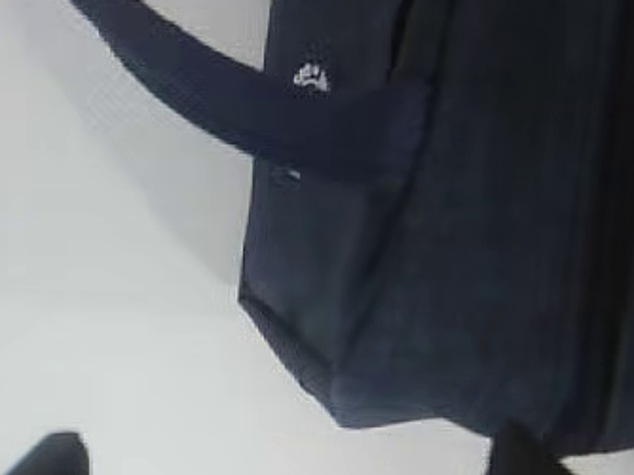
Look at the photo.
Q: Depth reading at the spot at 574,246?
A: Roughly 0.185 m
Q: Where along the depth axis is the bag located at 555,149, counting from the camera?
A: Roughly 0.184 m
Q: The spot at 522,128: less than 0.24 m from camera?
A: Yes
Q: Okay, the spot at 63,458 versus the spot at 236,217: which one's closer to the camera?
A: The spot at 63,458
